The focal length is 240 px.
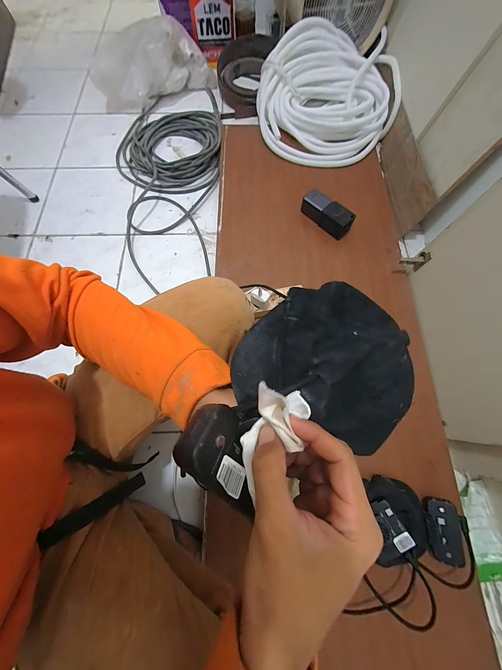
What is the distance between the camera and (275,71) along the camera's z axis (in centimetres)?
84.2

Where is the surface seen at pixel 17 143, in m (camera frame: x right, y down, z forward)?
(-0.927, -0.759, 0.941)

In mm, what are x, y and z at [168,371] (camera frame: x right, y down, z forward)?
(-79, 34, 225)

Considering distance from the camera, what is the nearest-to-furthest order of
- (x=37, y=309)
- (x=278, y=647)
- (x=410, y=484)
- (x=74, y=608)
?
(x=278, y=647)
(x=37, y=309)
(x=74, y=608)
(x=410, y=484)

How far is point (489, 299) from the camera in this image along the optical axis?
1.651 ft

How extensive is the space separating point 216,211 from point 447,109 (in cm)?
68.7

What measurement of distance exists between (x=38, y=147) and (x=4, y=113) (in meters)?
0.317

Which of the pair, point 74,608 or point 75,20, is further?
point 75,20

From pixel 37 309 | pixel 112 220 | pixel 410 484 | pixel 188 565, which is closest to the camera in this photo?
pixel 37 309

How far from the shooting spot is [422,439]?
54.4 cm

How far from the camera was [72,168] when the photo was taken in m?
0.897

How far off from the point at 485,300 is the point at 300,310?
0.573 metres

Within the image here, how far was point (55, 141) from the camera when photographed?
96.1 cm

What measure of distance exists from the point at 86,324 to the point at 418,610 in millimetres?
713

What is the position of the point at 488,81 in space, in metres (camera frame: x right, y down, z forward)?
(0.535, -0.570, 0.533)

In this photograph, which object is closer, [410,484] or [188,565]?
[188,565]

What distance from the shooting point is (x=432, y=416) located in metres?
0.563

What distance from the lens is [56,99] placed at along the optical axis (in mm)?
1025

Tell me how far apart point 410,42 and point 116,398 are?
135.1 cm

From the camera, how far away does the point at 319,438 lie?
164mm

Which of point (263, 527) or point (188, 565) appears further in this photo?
point (188, 565)

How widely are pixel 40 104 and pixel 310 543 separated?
173.2 centimetres

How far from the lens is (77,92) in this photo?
99.6 cm
